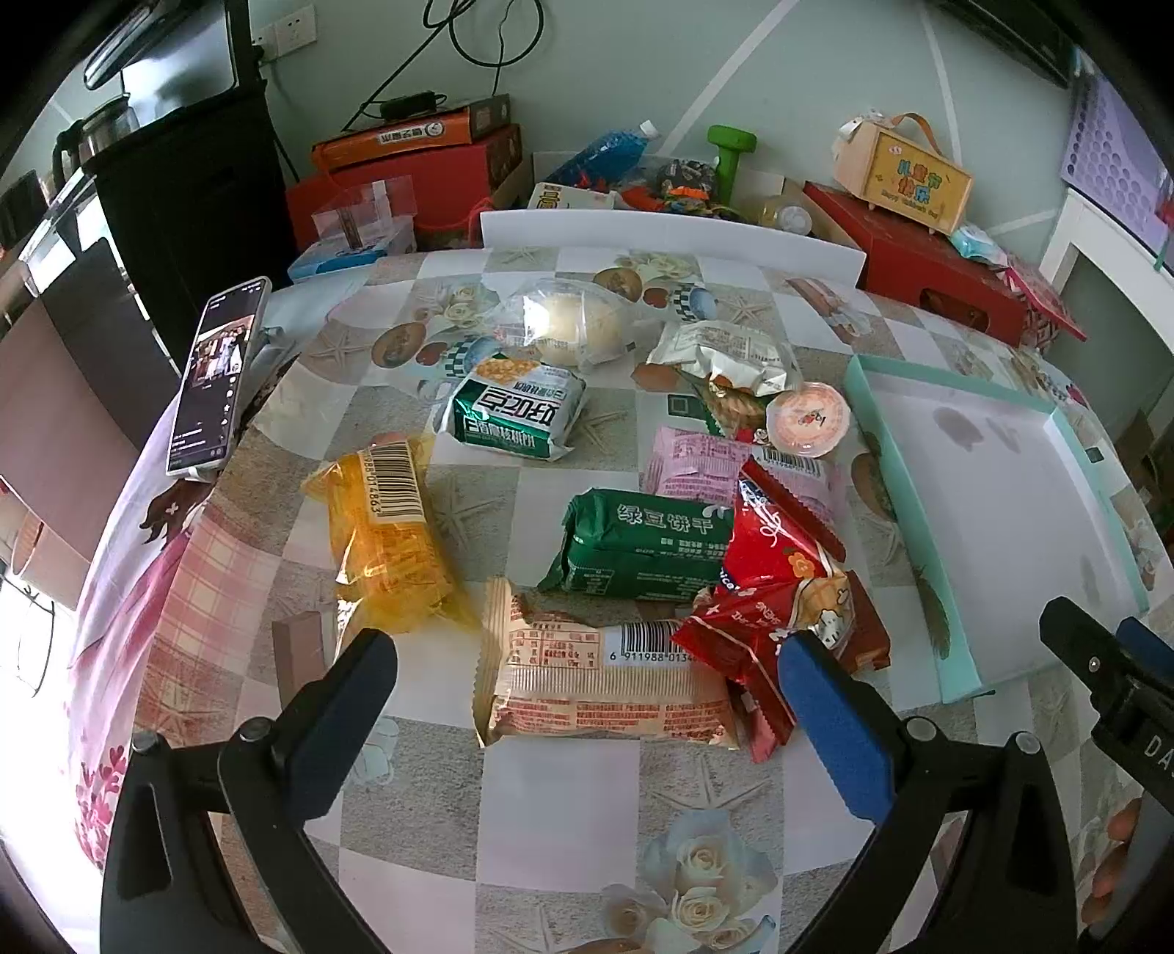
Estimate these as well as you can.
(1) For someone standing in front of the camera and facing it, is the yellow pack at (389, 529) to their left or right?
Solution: Right
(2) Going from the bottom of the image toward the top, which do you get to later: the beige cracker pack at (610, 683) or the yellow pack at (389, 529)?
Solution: The yellow pack
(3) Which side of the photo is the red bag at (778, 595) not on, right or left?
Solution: Left
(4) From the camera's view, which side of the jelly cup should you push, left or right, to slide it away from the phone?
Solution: Left
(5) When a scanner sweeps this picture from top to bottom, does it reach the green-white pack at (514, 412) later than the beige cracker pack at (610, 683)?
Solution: No
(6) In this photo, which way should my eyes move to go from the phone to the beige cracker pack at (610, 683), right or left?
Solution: Right
